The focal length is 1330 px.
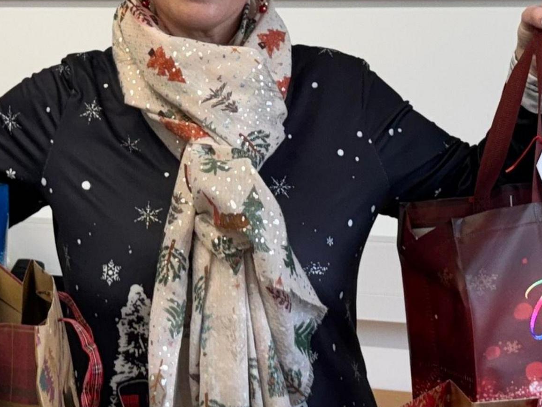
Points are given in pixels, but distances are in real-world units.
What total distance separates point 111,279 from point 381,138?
32 cm

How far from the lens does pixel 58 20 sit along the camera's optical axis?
7.60ft

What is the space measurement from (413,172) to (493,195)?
0.41 ft

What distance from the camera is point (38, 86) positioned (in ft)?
4.74

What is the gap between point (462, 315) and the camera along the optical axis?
125 centimetres

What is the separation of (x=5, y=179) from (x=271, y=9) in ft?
1.10

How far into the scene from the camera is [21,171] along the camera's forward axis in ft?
4.63

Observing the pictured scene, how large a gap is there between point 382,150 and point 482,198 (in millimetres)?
149

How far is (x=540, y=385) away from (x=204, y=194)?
1.21 feet

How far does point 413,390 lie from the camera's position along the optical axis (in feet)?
4.34

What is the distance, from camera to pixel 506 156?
1322 mm

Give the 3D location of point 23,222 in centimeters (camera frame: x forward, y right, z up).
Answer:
(223, -42, -3)

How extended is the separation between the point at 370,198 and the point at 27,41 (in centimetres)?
115

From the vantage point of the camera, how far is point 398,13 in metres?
2.12

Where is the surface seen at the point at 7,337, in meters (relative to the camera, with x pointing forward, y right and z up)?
(1.06, -0.21, -0.11)

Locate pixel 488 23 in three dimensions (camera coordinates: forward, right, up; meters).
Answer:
(2.07, 0.34, 0.28)

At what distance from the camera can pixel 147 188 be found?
135 cm

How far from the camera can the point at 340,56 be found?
4.74 feet
